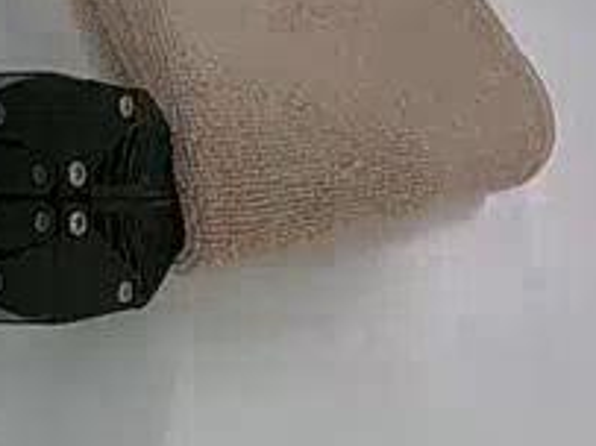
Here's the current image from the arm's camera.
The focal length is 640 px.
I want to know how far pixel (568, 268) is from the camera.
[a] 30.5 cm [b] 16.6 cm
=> [a]
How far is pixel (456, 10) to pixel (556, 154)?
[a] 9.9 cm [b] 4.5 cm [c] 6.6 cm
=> [a]
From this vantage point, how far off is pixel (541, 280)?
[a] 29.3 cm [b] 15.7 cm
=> [a]
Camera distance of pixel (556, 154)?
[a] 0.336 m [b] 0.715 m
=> [a]
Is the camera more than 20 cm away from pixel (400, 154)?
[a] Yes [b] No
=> [a]
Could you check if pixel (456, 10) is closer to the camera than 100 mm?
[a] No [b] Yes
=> [a]
